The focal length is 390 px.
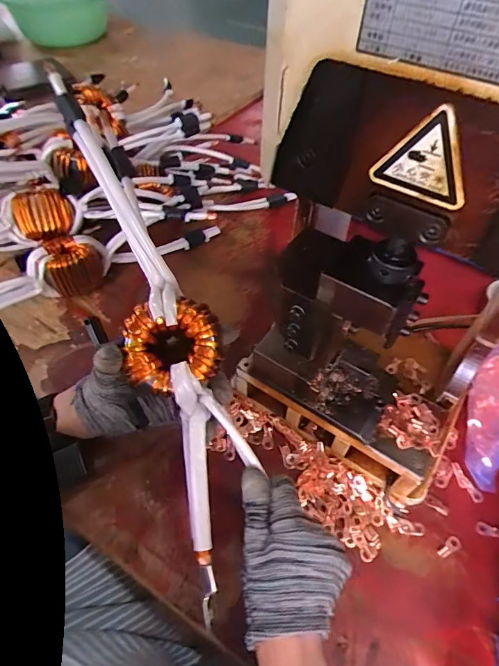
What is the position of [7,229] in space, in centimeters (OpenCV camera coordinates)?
(-32.7, -14.1, 53.4)

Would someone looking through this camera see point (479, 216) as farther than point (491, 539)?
No

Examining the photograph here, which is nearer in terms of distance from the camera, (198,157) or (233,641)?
(233,641)

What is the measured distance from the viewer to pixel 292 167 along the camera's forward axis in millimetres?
235

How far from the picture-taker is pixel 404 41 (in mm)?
153

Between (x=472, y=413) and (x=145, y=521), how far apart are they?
14.29 inches

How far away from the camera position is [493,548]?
1.213 feet

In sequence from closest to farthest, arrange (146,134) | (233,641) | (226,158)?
(233,641), (146,134), (226,158)

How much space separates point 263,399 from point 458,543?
231 mm

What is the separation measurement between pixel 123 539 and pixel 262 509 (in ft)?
0.517

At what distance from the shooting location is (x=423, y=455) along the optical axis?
36.2 centimetres

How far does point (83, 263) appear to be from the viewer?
0.533 meters

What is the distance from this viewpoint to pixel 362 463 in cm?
40.3

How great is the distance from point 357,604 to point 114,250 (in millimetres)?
510

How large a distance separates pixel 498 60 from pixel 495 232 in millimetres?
79

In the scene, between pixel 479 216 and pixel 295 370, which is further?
pixel 295 370

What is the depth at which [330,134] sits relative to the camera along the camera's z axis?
215 mm

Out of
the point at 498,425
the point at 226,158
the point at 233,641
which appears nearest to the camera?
the point at 233,641

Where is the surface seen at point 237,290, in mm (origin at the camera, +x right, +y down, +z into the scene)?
(-18, -61, 576)

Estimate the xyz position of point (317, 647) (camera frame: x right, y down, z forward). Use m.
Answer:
(0.047, 0.217, 0.272)

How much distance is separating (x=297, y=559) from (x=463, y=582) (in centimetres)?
19.1

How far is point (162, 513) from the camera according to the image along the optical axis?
1.255 ft

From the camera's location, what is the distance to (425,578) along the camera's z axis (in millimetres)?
353
